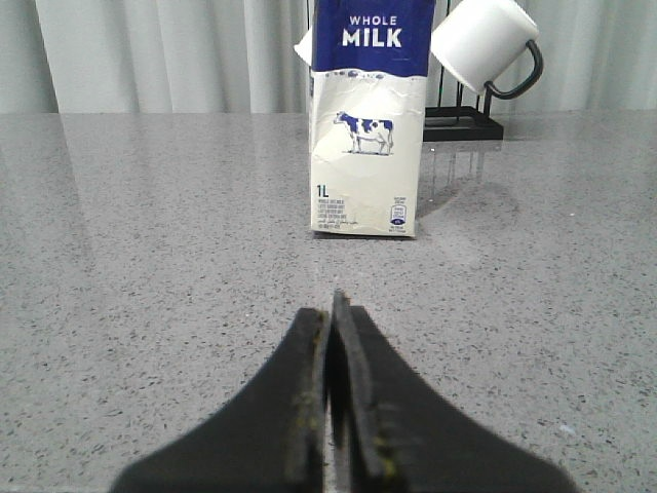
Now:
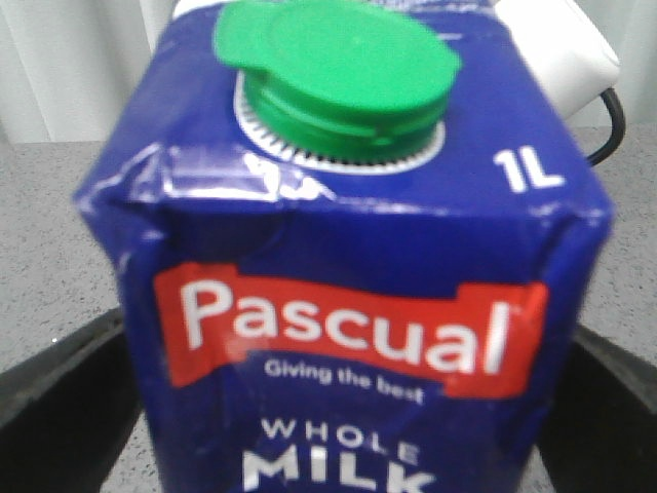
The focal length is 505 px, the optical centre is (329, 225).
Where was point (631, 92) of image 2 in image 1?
[577, 86]
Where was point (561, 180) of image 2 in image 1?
out of view
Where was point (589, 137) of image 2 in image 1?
[548, 115]
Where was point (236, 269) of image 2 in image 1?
out of view
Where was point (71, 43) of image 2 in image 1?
[199, 45]
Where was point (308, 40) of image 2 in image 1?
out of view
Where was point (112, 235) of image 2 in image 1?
out of view
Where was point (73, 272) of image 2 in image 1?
[207, 152]
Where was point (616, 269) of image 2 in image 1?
[547, 156]
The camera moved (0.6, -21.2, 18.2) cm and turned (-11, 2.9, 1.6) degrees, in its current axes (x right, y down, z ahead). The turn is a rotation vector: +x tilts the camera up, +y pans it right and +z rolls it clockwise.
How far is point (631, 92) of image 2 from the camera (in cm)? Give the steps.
Same point in image 1: (577, 86)
Lens distortion: small
Corrected for the turn = (577, 86) rotated by (11, -2.9, -1.6) degrees = (558, -28)
Disparity in y = -28 - 92 = -120 px
Pixels from centre = -28 - 225 = -253 px
Depth = (focal length * move down - pixels from centre * move ahead) / disparity = (505 * (-21.2) - (-253) * 18.2) / (-120) = (-10706 - (-4604.6)) / (-120) = -6101.4 / (-120) = 50.8 cm
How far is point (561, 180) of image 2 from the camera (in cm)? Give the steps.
Same point in image 1: out of view, so can't triangulate
Depth by eye ~ 6.5 cm
